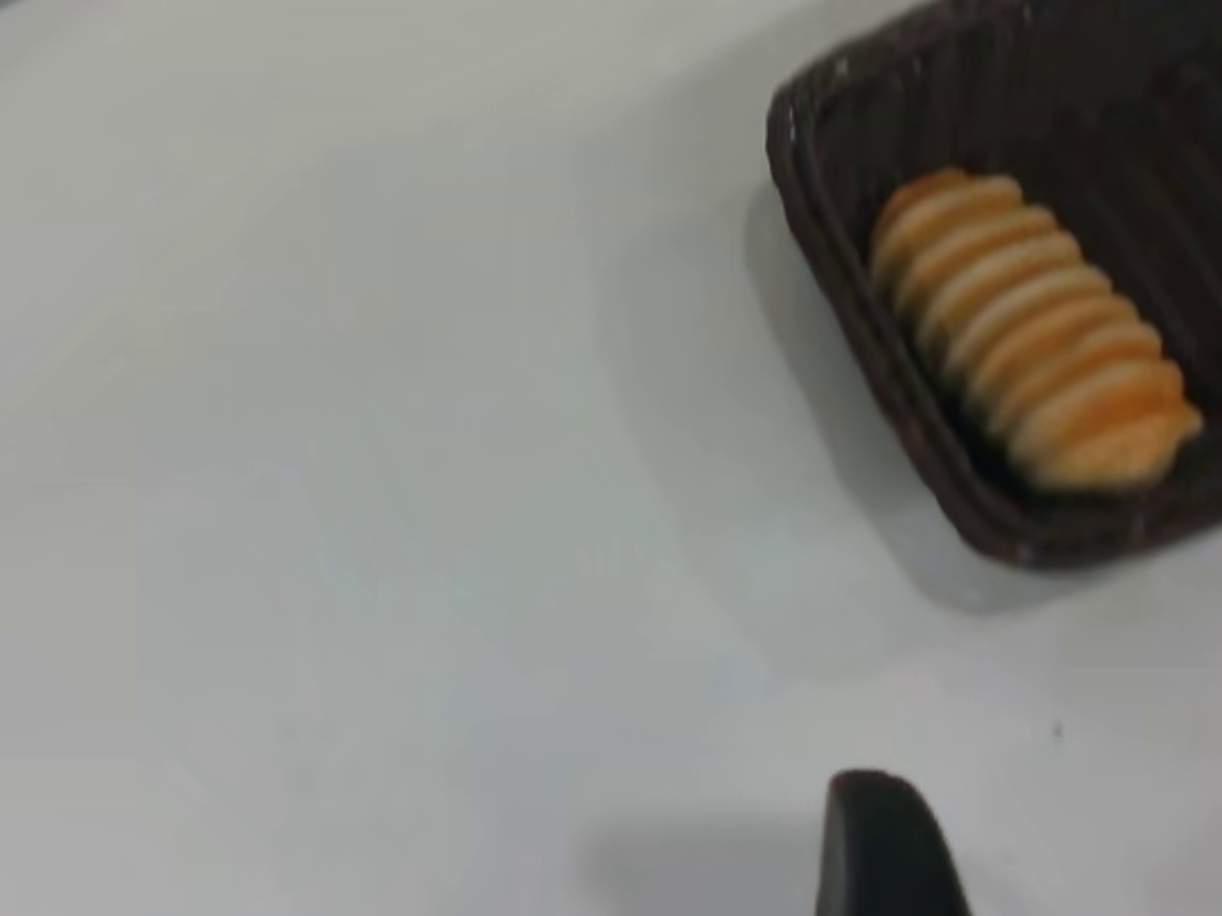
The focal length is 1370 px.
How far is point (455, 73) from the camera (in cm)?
59.7
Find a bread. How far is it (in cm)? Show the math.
Location: (1052, 358)
Edge pixels: (961, 394), (1100, 272)
Apparent size = sqrt((1100 - 961)**2 + (394 - 272)**2) = 185 px
Actual size ~ 6.2 cm
Depth = focal length * actual size / apparent size = 1370 * 6.2 / 185 = 45.9 cm
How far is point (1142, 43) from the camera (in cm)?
52.3
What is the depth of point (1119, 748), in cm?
51.0
